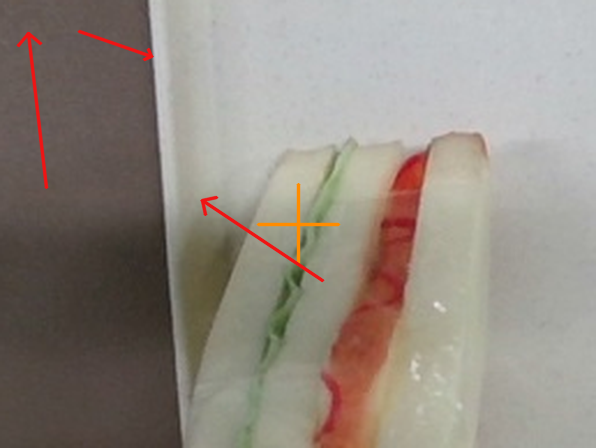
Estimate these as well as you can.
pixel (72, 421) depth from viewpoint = 22.7 cm.
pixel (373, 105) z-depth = 20.6 cm.
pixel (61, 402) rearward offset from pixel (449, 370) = 7.2 cm.
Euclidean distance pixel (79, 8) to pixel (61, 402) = 9.4 cm.
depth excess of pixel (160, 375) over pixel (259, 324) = 5.7 cm.
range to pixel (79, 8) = 21.6 cm.
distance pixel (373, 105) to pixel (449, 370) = 7.4 cm.
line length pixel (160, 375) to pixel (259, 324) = 6.5 cm.
